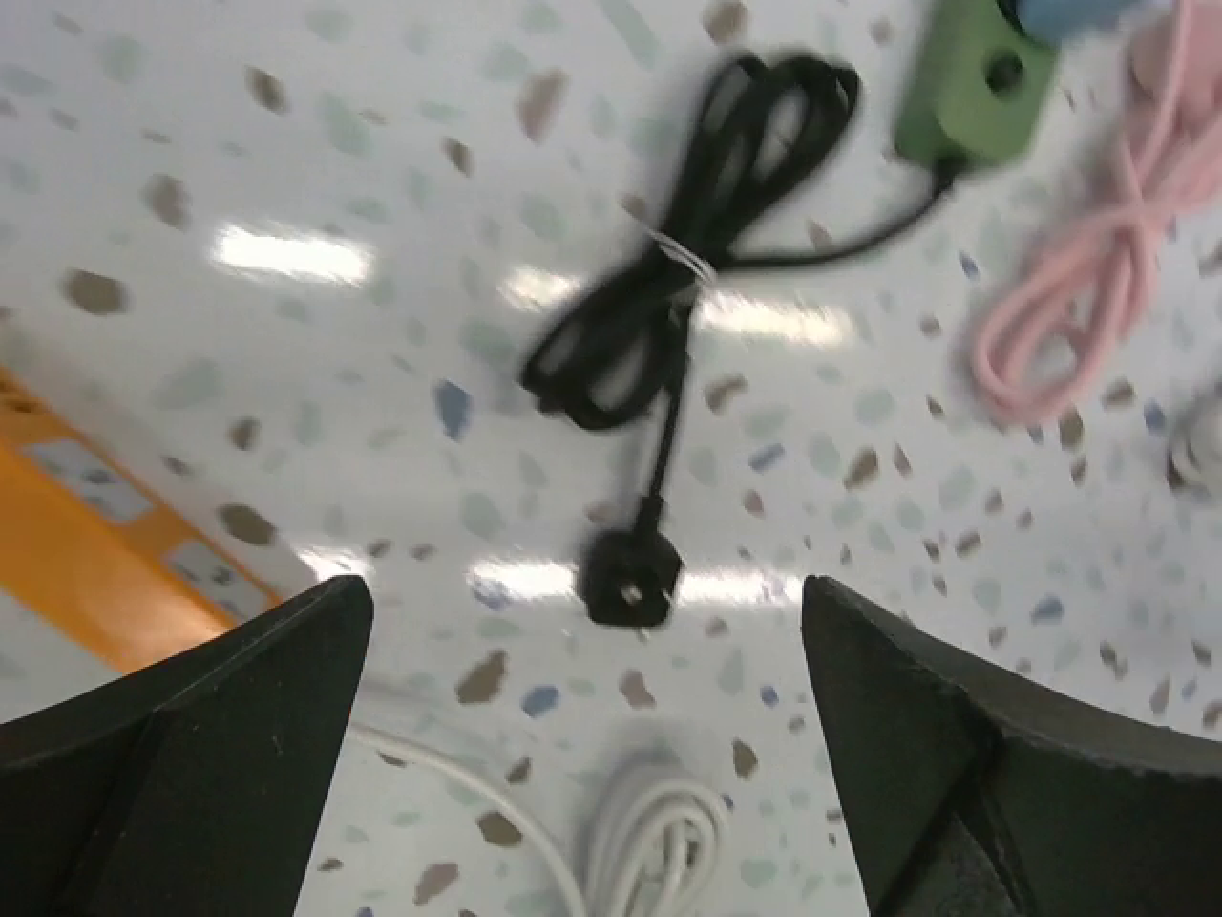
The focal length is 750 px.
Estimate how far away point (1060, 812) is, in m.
0.063
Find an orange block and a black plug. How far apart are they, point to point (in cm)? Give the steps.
Orange block: at (96, 554), depth ≈ 21.8 cm
Black plug: at (631, 572), depth ≈ 28.2 cm
Gap across the image ≈ 16.0 cm
Depth gap = 28.2 − 21.8 = 6.4 cm
Distance = √(gap across the image² + depth gap²) = √(16.0² + 6.4²) = 17.2 cm
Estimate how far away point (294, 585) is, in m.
0.275
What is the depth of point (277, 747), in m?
0.107
